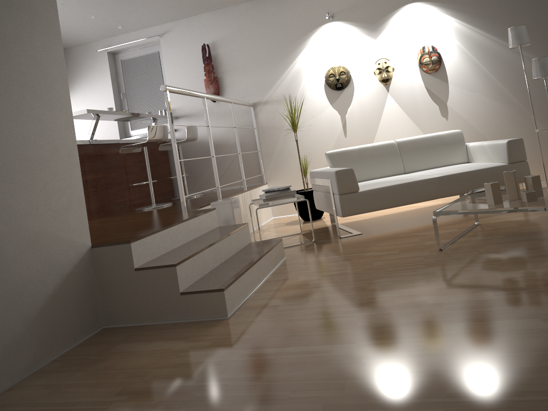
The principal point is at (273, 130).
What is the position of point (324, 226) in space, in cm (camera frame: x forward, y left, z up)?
(472, -50, -96)

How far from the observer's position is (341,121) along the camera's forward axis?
5.74 m

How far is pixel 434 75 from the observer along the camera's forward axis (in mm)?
5463

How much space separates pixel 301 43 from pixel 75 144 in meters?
3.76

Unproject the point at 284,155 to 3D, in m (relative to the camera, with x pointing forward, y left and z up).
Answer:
(5.93, -0.14, -0.32)

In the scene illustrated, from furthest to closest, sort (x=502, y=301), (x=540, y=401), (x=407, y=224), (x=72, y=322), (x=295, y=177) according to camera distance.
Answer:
(x=295, y=177) > (x=407, y=224) > (x=72, y=322) > (x=502, y=301) > (x=540, y=401)

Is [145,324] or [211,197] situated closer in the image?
[145,324]

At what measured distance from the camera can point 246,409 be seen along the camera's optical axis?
1488 millimetres

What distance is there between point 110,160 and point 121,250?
266 centimetres

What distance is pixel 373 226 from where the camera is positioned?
4253 millimetres

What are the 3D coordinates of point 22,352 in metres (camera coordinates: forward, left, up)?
(2.07, 1.11, -0.98)

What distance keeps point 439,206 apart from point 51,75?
3.77 m

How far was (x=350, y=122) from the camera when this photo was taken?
18.8ft

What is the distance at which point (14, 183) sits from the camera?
2.19m

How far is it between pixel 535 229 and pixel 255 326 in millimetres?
2099

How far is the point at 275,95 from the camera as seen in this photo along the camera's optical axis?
597 centimetres

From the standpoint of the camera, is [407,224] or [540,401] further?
[407,224]

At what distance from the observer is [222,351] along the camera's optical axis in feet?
6.49

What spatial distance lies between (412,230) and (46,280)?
8.88 ft

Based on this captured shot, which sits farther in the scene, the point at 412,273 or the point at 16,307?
the point at 412,273

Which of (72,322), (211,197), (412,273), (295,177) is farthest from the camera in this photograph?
(295,177)

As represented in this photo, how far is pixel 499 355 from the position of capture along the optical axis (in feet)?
5.15

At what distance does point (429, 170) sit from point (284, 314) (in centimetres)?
263
